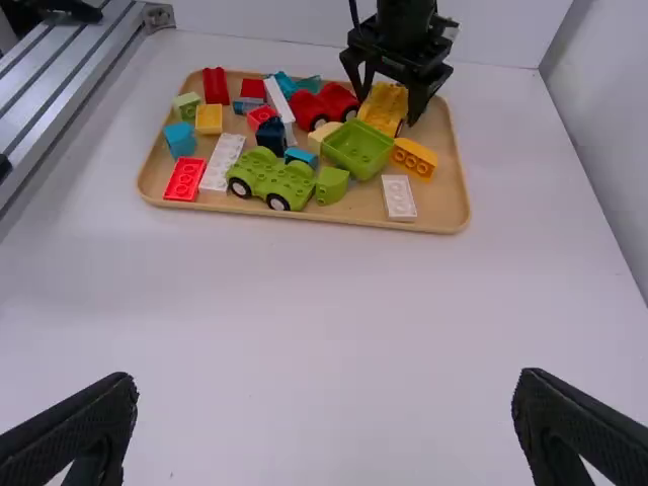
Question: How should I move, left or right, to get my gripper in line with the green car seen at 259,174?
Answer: Left

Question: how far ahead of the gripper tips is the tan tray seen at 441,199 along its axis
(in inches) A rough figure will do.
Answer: 15 inches

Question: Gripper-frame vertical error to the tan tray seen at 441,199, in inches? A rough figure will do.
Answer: 3 inches down

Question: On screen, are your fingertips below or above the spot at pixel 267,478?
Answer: Above

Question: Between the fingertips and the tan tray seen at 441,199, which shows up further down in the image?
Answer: The fingertips

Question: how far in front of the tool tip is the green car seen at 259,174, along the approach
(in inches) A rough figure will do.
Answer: 14 inches

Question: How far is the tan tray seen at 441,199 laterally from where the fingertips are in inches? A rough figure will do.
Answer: 5 inches right

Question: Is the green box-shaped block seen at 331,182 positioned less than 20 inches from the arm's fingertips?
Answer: Yes

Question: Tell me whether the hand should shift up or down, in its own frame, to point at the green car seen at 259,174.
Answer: Down

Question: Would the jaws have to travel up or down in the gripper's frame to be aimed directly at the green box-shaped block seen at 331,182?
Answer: Down

